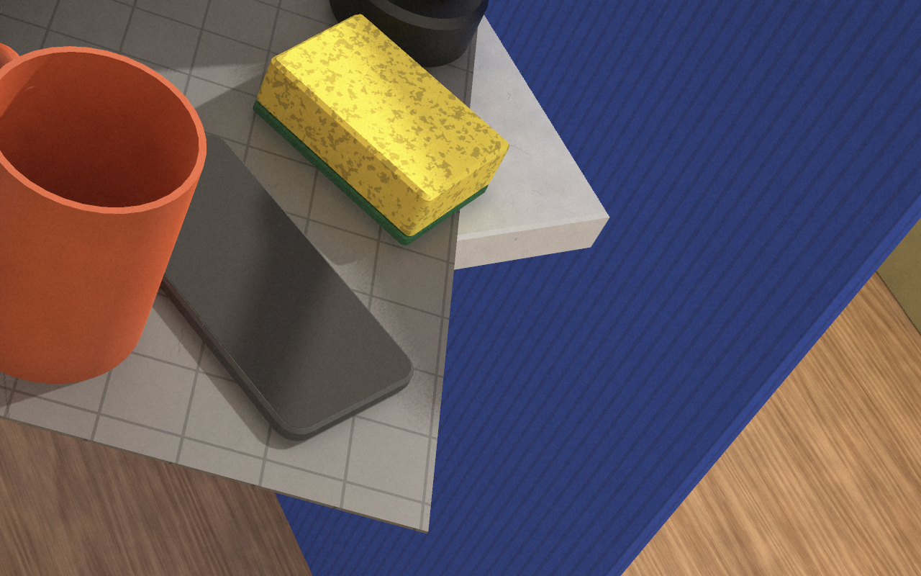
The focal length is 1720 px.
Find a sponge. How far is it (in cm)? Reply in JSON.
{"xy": [380, 127], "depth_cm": 80.6}
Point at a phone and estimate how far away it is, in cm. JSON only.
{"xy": [276, 306], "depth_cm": 75.2}
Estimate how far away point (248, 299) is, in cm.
74.9
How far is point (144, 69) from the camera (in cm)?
67.2
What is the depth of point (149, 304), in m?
0.697
